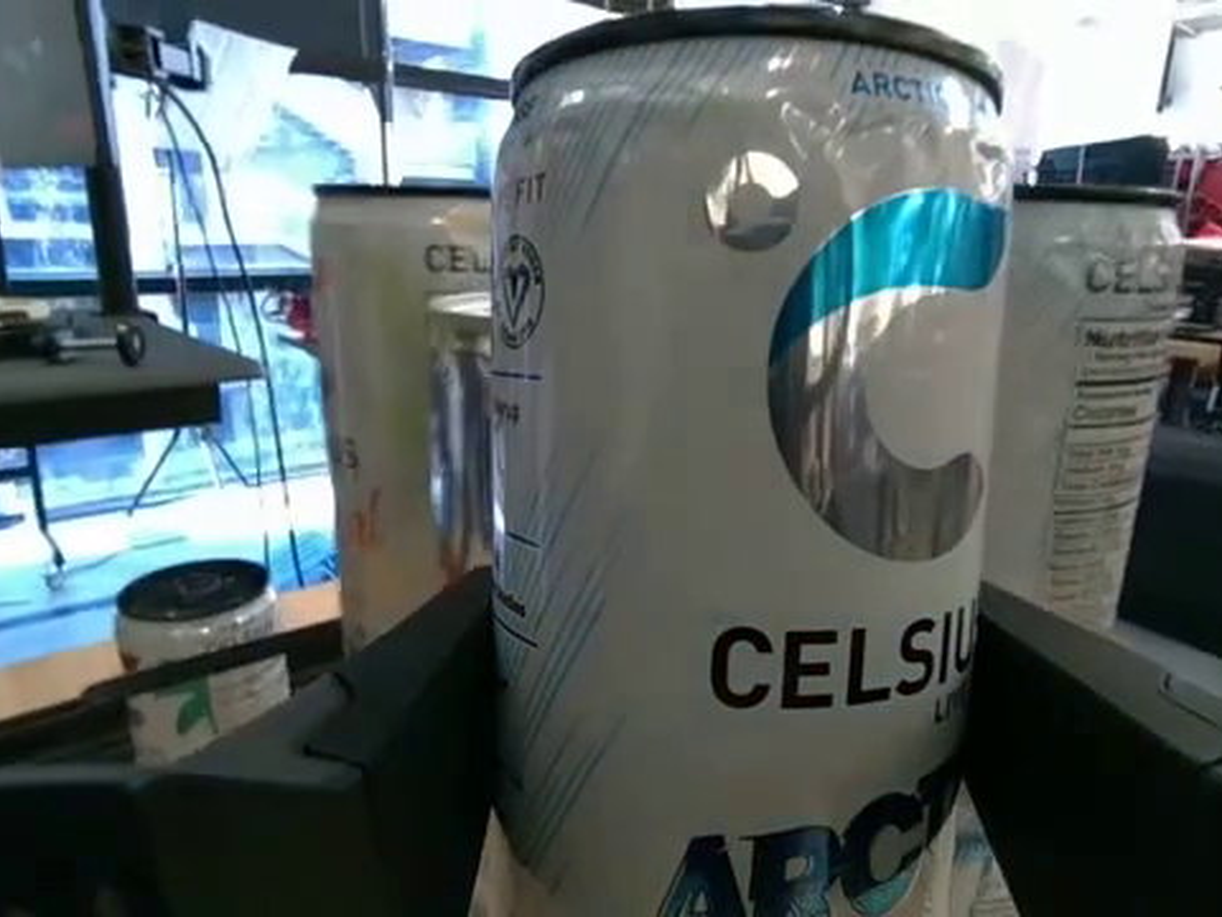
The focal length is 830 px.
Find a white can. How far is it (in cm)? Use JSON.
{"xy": [752, 187], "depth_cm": 6.7}
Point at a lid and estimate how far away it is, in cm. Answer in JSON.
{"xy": [197, 589], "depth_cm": 32.0}
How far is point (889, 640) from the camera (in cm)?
7.5
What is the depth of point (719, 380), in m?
0.07
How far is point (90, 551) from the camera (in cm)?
263.7
